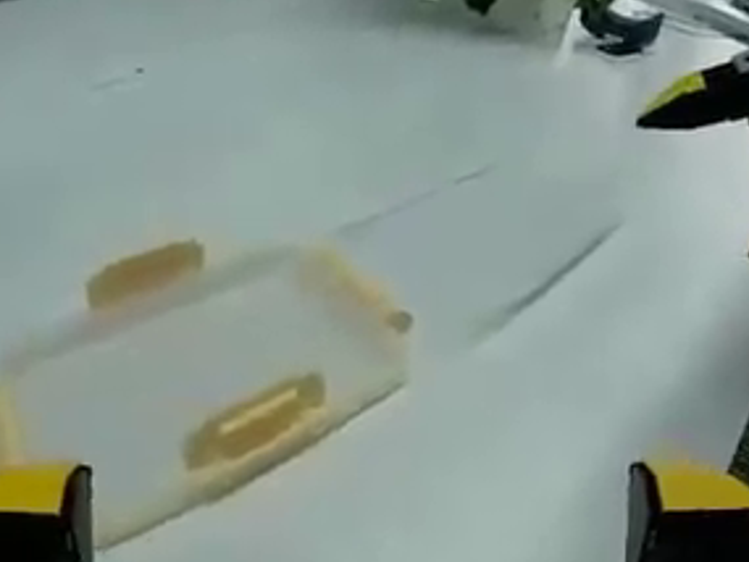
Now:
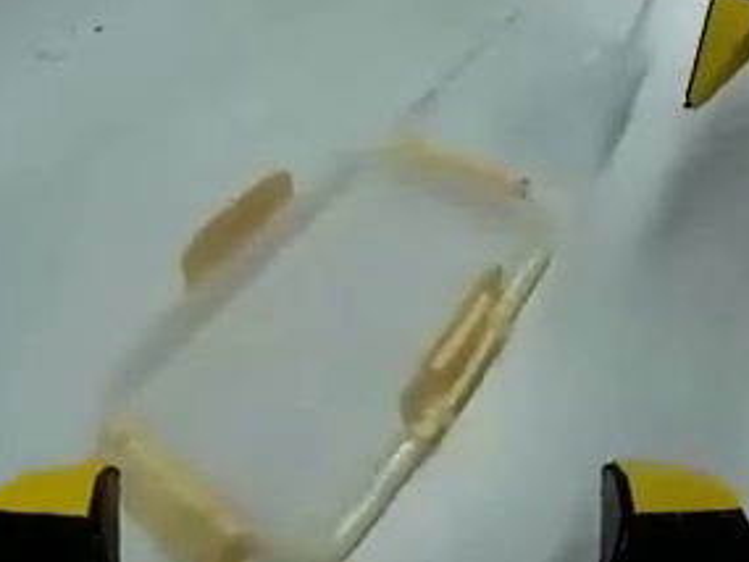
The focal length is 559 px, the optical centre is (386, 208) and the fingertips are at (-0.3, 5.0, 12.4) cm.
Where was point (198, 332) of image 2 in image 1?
[84, 347]
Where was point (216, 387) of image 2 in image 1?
[76, 391]
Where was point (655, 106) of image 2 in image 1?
[581, 285]
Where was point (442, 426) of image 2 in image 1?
[226, 484]
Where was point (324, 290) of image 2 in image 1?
[191, 349]
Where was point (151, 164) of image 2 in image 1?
[121, 202]
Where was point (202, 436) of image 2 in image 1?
[49, 422]
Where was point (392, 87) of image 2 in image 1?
[355, 202]
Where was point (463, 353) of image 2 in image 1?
[258, 430]
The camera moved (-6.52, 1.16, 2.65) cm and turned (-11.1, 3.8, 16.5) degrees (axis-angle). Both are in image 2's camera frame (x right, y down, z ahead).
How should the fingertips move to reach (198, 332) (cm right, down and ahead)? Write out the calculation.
Match in image 1: (84, 347)
Lens distortion: too large to triangulate
Estimated depth ~ 20.6 cm
Right of the camera ~ -7.4 cm
Down from the camera ~ 4.8 cm
Offset = (right, down, depth) - fingertips = (-7.4, 4.8, 20.6) - (-0.3, 5.0, 12.4) = (-7.1, -0.2, 8.2) cm
Is that point where the fingertips would close? no
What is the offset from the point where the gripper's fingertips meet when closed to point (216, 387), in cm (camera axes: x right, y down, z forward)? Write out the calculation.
Match in image 1: (76, 391)
Lens distortion: too large to triangulate
Estimated depth ~ 18.8 cm
Right of the camera ~ -6.1 cm
Down from the camera ~ 6.5 cm
Offset = (right, down, depth) - fingertips = (-6.1, 6.5, 18.8) - (-0.3, 5.0, 12.4) = (-5.8, 1.5, 6.4) cm
Is that point where the fingertips would close? no
